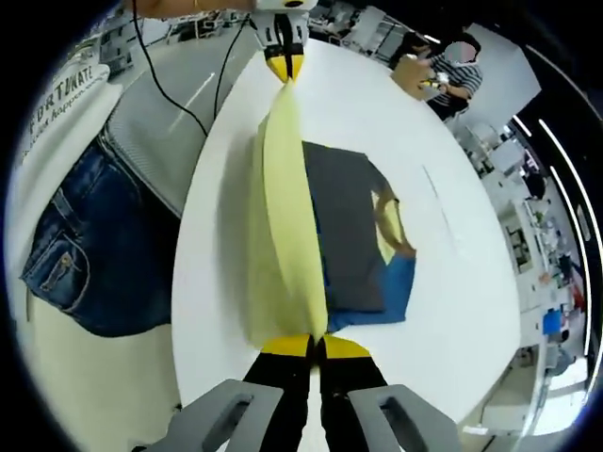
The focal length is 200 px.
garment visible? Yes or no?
yes
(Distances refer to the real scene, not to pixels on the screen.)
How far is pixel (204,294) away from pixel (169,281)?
5.6 inches
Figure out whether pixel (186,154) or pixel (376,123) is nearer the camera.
pixel (186,154)
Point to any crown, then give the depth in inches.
crown not visible
